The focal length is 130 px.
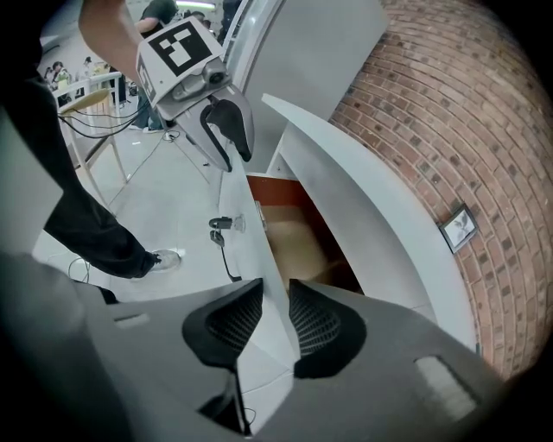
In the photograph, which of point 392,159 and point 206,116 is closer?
point 206,116

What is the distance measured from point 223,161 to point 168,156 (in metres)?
1.264

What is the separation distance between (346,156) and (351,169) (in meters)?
0.012

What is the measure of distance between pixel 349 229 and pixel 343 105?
83.1 centimetres

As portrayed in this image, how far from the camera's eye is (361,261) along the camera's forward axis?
12.5cm

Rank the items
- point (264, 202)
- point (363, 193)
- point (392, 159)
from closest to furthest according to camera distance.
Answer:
1. point (363, 193)
2. point (264, 202)
3. point (392, 159)

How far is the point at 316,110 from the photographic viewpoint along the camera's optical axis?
538 millimetres

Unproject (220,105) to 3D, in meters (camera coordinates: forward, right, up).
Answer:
(0.142, -0.078, 0.153)

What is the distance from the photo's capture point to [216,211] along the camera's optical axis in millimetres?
823

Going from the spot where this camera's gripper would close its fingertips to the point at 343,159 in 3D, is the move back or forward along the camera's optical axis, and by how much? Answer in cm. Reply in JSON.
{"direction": "back", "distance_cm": 2.5}

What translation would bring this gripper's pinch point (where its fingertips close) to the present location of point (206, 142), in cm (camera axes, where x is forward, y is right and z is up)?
(3.8, -8.3, 14.7)

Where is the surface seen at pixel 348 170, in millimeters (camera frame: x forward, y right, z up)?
(78, 47, 30)

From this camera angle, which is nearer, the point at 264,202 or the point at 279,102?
the point at 279,102

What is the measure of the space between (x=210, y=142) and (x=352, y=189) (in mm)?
183

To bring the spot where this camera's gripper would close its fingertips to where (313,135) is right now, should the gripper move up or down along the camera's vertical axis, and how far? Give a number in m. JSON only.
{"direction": "up", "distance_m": 0.122}

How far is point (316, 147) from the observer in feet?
0.551

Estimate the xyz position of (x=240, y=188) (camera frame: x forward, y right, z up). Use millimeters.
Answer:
(163, -47, 35)

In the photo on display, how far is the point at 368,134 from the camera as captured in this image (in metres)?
0.500

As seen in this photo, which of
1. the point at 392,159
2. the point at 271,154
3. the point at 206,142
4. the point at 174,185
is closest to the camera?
the point at 206,142

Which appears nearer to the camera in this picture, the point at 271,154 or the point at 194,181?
the point at 271,154

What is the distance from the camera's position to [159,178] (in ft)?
2.540

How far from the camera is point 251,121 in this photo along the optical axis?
0.556 ft

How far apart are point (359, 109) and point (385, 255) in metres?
0.787

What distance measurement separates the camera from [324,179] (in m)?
0.164

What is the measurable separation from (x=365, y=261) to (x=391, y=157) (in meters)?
0.595

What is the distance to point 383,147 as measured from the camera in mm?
456

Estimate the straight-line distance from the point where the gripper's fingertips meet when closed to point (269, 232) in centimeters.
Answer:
20.4
